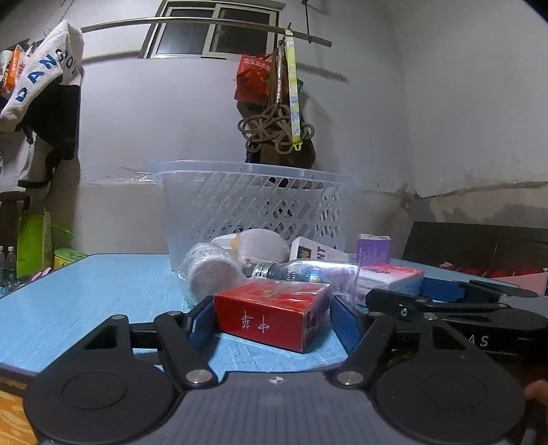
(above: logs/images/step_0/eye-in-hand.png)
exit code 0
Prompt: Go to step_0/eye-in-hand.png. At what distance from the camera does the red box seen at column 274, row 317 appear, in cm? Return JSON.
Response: {"result_cm": 12.4}

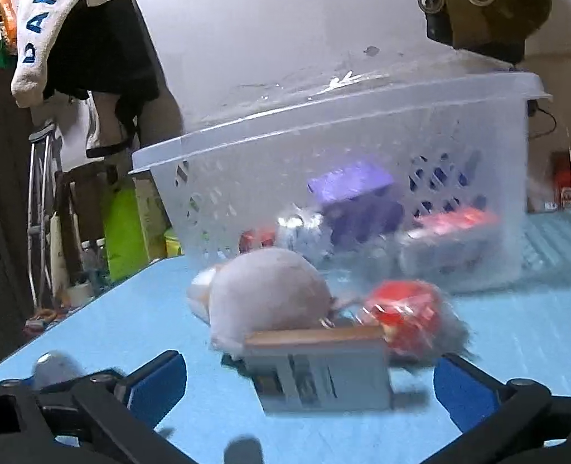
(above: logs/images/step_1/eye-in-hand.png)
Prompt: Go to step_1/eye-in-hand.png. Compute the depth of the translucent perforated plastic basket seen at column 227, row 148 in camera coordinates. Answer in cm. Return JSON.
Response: {"result_cm": 24.3}

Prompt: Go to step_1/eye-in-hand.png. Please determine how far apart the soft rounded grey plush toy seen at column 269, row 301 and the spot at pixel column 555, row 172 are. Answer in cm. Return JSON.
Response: {"result_cm": 96.0}

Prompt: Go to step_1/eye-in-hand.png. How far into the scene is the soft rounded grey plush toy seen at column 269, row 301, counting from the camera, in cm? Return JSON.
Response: {"result_cm": 19.8}

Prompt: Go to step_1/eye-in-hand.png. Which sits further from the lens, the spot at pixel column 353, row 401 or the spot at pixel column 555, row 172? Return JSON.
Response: {"result": "spot at pixel column 555, row 172"}

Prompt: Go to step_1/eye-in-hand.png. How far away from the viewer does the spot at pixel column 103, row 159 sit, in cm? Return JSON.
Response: {"result_cm": 138.1}

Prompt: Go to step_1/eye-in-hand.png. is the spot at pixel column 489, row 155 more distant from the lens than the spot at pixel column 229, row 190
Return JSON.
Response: {"result": false}

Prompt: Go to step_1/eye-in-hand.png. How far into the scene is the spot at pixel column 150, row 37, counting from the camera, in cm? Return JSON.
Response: {"result_cm": 123.5}

